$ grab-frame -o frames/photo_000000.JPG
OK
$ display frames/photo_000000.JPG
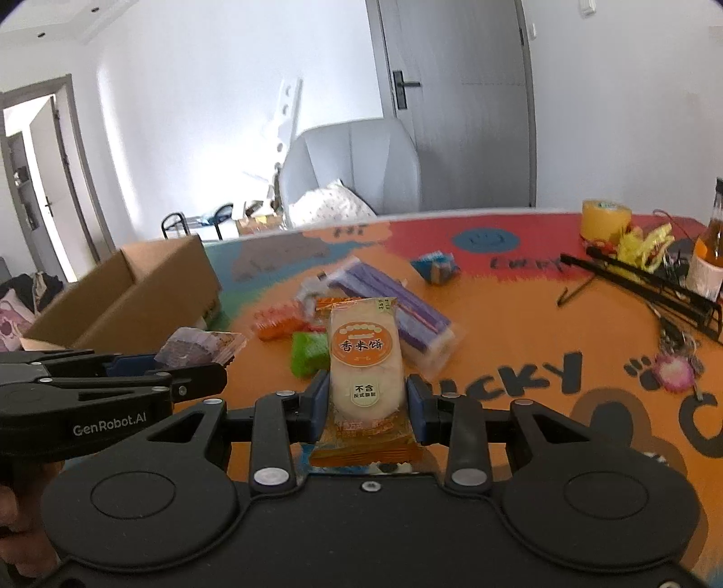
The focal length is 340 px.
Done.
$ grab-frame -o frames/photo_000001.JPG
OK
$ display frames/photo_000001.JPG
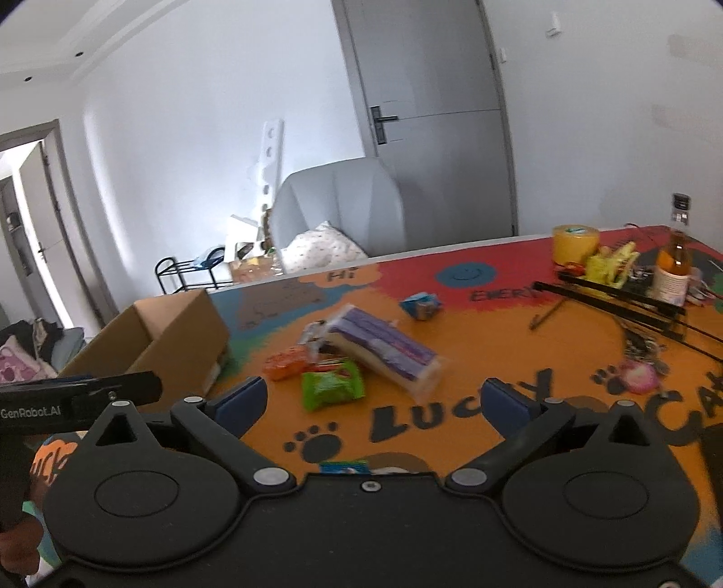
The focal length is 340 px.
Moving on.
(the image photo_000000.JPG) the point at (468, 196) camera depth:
1970mm
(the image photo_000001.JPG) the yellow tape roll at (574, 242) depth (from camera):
443mm
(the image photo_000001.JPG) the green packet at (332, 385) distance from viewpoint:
312mm
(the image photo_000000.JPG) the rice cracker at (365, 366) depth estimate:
126mm
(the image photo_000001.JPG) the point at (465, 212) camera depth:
2039mm
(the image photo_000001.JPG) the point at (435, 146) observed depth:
1861mm
